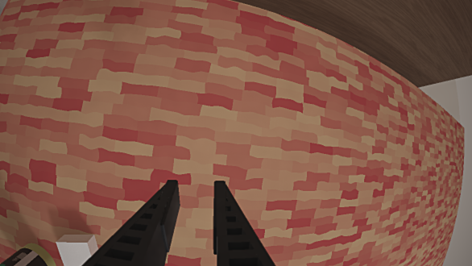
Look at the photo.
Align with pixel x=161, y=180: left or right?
Pixel x=161, y=180? left.
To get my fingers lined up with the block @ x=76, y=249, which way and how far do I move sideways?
From here, 12.4 cm to the left.
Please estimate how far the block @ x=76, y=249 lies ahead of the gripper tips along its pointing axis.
Roughly 1.8 cm ahead of the tips.
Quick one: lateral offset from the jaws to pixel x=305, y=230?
It's 11.5 cm to the right.
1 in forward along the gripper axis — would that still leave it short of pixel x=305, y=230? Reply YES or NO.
YES
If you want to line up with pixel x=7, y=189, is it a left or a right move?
left
